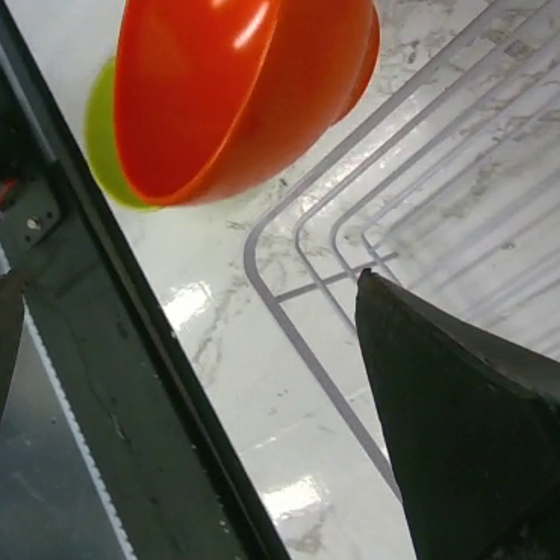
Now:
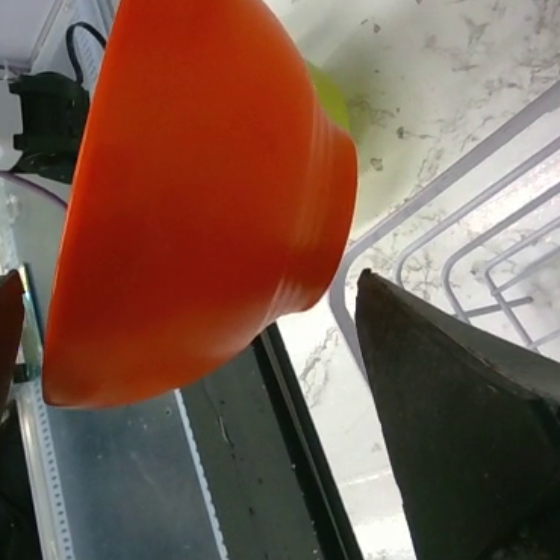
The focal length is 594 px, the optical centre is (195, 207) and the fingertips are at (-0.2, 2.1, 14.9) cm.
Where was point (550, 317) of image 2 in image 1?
[413, 266]
